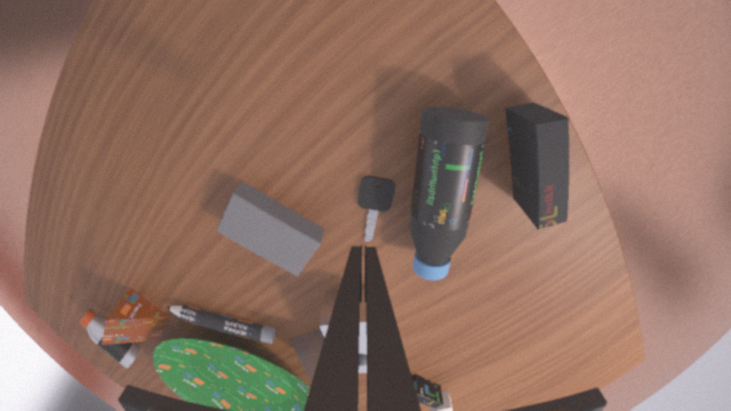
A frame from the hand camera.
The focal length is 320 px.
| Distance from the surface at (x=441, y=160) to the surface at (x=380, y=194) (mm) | 69 |
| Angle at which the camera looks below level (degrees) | 62 |
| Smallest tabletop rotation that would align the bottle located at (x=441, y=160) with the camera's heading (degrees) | 0 |
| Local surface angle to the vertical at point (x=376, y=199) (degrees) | 90 |
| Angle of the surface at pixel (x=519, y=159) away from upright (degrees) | 0 |
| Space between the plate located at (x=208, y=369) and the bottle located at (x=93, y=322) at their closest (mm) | 38 |
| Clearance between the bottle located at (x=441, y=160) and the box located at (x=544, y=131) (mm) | 22 |
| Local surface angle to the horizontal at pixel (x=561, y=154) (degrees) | 0 |
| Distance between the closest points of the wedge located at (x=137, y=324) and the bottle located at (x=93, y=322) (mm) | 35 |
